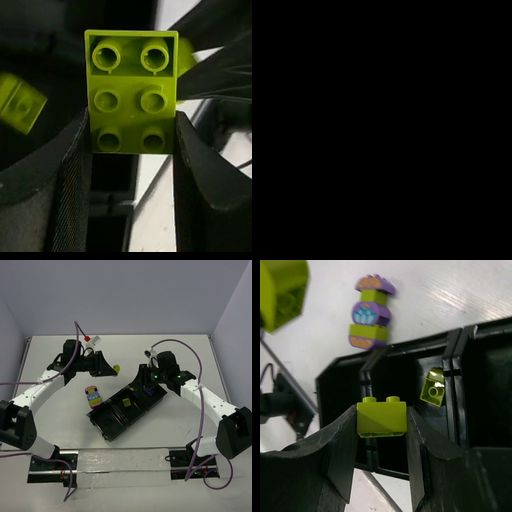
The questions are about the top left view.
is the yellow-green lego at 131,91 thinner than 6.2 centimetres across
yes
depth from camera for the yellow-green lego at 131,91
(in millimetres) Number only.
132
